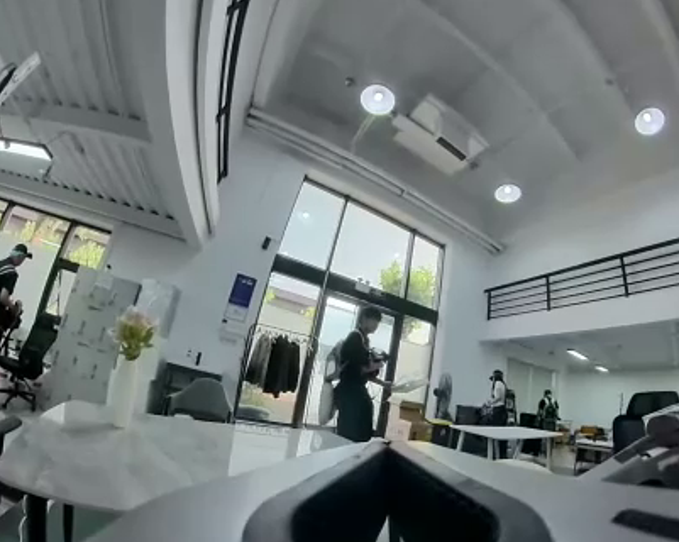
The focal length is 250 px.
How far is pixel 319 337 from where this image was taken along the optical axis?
14.058 feet

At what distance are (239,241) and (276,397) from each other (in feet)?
7.867

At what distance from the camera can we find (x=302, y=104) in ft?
16.408

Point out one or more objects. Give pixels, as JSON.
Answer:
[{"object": "table", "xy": [131, 454]}]

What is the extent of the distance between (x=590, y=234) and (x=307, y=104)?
243.93 inches

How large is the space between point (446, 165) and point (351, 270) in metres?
2.774

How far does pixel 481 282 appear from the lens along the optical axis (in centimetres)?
570.1

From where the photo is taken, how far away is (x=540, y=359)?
538.0 cm

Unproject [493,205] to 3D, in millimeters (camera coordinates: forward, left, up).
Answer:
(5880, -3859, 1817)

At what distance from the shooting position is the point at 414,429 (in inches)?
133.68

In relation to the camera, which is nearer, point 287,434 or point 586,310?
point 287,434

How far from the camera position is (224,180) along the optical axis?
4251 millimetres

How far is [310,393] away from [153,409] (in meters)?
2.310

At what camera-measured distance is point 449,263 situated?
5498mm

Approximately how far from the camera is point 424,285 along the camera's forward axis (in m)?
5.402

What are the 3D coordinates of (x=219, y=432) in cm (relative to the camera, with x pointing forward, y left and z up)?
(87.6, 50.9, -62.1)

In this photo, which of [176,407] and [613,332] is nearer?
[176,407]

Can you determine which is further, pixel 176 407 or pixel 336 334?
pixel 336 334
